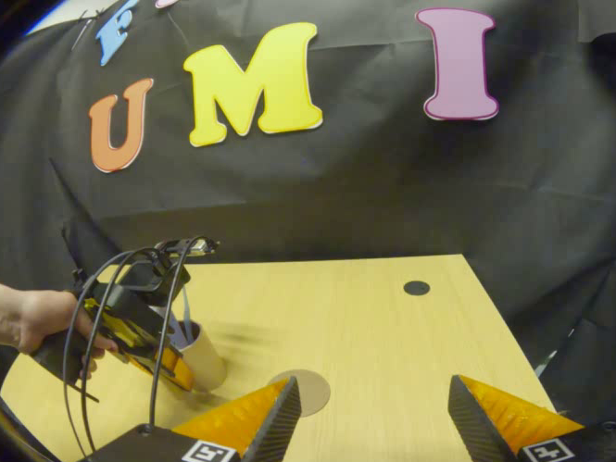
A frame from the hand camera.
Is pixel <559, 151> less than 29 centimetres away from where the picture was taken?
a: Yes
b: No
Answer:
b
Is pixel <368, 288> less than 130 centimetres away from where the picture was taken?
a: No
b: Yes
Answer:
b
Is pixel <452, 295> less than 90 centimetres away from where the picture was taken?
a: No
b: Yes
Answer:
b
Is pixel <238, 171> less than 100 centimetres away from where the picture was taken?
a: No
b: Yes
Answer:
b
Is pixel <418, 387> less than 53 centimetres away from where the picture was taken?
a: Yes
b: No
Answer:
a
Is pixel <255, 343> less than 100 centimetres away from where the picture was taken?
a: No
b: Yes
Answer:
b
Distance of pixel <221, 56> from the lens?
a: 57.8 centimetres
b: 125.1 centimetres
c: 26.7 centimetres
d: 12.3 centimetres
Answer:
a
need distance pixel <559, 151> to pixel <238, 171>
a: 34.6 centimetres
b: 75.7 centimetres
Answer:
b
